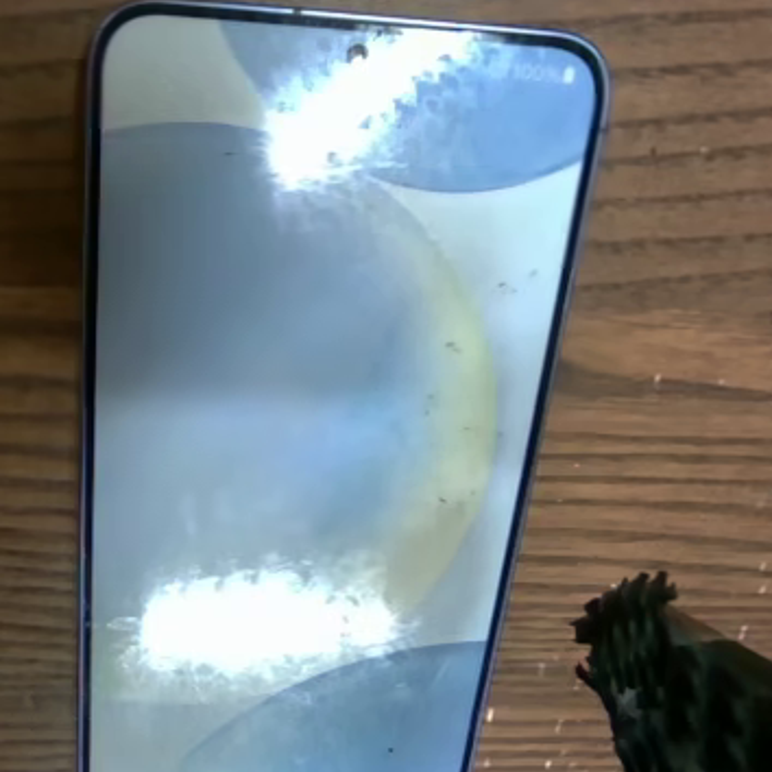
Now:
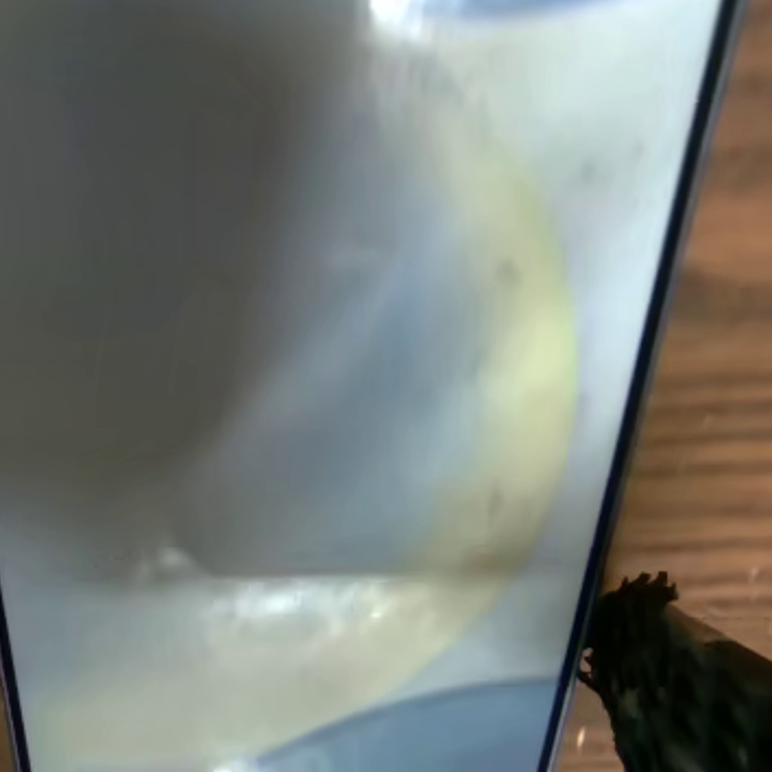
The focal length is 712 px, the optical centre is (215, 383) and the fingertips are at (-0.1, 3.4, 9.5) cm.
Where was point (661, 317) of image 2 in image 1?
[544, 391]
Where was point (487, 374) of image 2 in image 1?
[436, 411]
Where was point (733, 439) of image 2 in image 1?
[594, 482]
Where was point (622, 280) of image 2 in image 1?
[524, 357]
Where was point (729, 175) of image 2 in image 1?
[584, 301]
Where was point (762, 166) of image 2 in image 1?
[603, 298]
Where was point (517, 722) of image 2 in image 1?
[445, 693]
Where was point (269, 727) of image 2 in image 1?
[272, 674]
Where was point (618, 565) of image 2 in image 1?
[520, 566]
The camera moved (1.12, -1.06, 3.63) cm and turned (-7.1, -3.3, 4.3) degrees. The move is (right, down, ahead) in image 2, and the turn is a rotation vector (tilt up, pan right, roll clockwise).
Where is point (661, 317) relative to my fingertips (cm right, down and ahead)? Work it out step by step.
Same point in image 1: (544, 391)
Lens distortion: small
With the camera's turn undone = (544, 391) rotated by (7.1, 3.3, -4.3) degrees = (595, 274)
Shift in x = 595 - 661 = -66 px
Pixels from centre = 595 - 215 = 380 px
Depth = (focal length · move right - pixels from centre · move ahead) / shift = (712 · 1.12 - 380 · 3.63) / (-66) = (797.44 - 1379.4) / (-66) = -581.96 / (-66) = 8.8 cm
Right of the camera = (x - centre x) · depth / focal length = (661 - 215) · 8.8 / 712 = 5.5 cm
Down from the camera = (y - centre y) · depth / focal length = (317 - 383) · 8.8 / 712 = -0.8 cm
Offset = (right, down, depth) - fingertips = (5.5, -0.8, 8.8) - (-0.1, 3.4, 9.5) = (5.6, -4.2, -0.7) cm
Between the fingers? no
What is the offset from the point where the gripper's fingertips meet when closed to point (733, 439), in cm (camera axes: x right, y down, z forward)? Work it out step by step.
Same point in image 1: (594, 482)
Lens distortion: small
With the camera's turn undone = (594, 482) rotated by (7.1, 3.3, -4.3) degrees = (649, 364)
Shift in x = 649 - 733 = -84 px
Pixels from centre = 649 - 215 = 434 px
Depth = (focal length · move right - pixels from centre · move ahead) / shift = (712 · 1.12 - 434 · 3.63) / (-84) = (797.44 - 1575.42) / (-84) = -777.98 / (-84) = 9.3 cm
Right of the camera = (x - centre x) · depth / focal length = (733 - 215) · 9.3 / 712 = 6.8 cm
Down from the camera = (y - centre y) · depth / focal length = (439 - 383) · 9.3 / 712 = 0.7 cm
Offset = (right, down, depth) - fingertips = (6.8, 0.7, 9.3) - (-0.1, 3.4, 9.5) = (6.9, -2.7, -0.2) cm
Between the fingers? no
